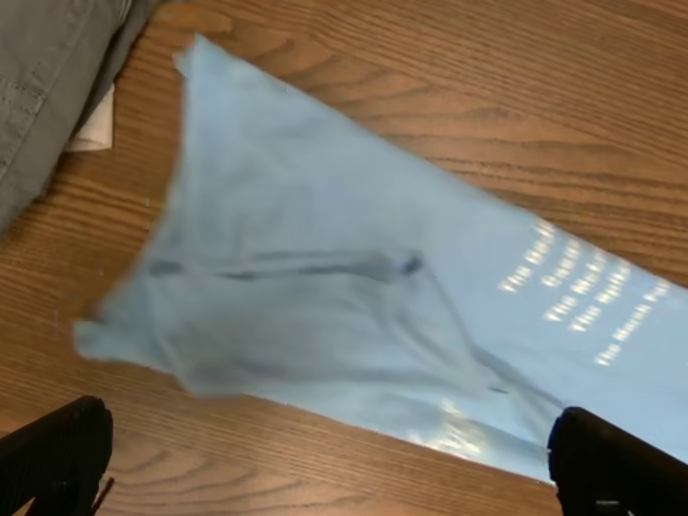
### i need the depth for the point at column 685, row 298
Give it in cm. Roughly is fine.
32 centimetres.

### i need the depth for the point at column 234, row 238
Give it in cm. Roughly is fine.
30 centimetres.

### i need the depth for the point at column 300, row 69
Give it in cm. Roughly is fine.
29 centimetres.

